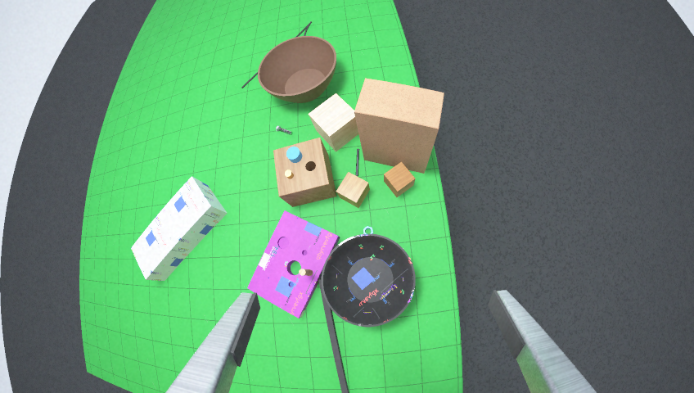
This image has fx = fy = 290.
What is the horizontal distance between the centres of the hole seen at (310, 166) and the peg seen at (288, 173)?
30 millimetres
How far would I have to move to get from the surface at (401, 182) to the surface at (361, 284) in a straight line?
150 millimetres
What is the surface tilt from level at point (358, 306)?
51°
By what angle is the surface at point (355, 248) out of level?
61°
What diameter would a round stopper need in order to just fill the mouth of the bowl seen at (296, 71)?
129 millimetres
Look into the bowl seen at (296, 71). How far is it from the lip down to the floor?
59 millimetres
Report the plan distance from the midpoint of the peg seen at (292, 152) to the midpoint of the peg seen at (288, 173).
28 millimetres
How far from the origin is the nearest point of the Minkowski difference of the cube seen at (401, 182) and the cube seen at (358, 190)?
24 millimetres
